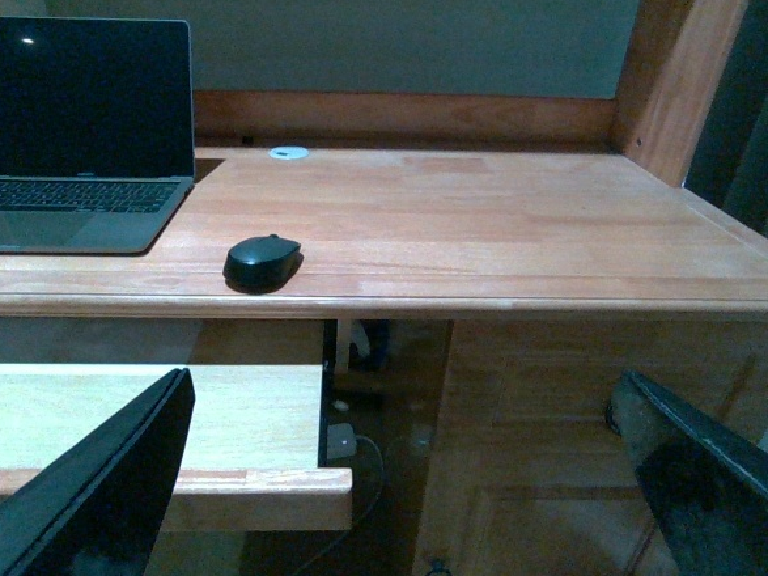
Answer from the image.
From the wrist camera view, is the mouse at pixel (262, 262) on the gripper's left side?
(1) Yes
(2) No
1
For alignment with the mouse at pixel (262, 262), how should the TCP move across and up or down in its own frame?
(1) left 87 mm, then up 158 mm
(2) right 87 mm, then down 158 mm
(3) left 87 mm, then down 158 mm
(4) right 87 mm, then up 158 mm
3
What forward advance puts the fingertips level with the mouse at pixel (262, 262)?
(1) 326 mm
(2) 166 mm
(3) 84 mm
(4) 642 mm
1
